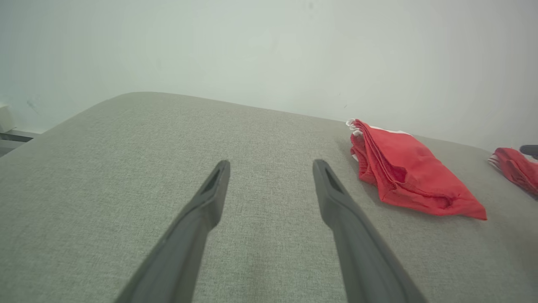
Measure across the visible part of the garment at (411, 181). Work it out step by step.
Actual size: about 18.6 cm
Edges: (349, 120), (445, 215)
Size in pixels = sqrt((445 - 349)^2 + (215 - 120)^2) = 135 px
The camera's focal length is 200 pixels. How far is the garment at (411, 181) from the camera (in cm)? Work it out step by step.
Distance = focal length * actual size / size in pixels = 200 * 18.6 / 135 = 27.6 cm
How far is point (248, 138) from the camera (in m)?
0.335
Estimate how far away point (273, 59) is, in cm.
59.4
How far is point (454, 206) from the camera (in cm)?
25.4
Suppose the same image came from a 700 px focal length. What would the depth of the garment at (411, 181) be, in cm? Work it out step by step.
Distance = focal length * actual size / size in pixels = 700 * 18.6 / 135 = 96.4 cm
